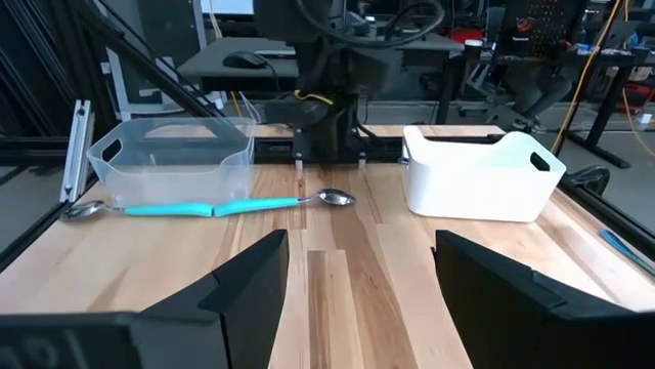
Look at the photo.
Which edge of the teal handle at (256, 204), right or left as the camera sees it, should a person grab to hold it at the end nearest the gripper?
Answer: right
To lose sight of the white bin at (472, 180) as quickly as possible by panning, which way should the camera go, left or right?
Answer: left
